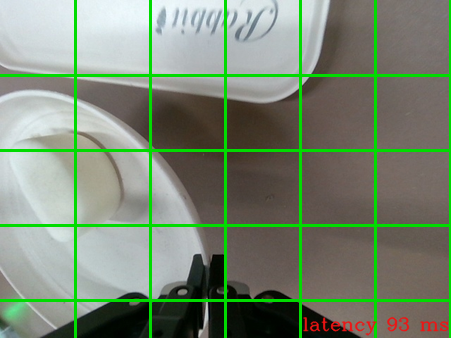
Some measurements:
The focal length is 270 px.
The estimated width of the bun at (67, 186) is fifty-eight millimetres.
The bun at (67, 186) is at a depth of one hundred sixty millimetres.
